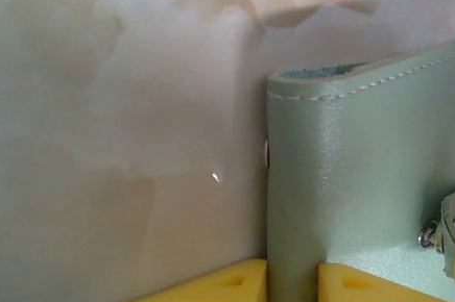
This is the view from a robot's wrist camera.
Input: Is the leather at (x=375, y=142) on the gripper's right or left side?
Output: right
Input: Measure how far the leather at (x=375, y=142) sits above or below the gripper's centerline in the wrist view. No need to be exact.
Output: up: 3 cm
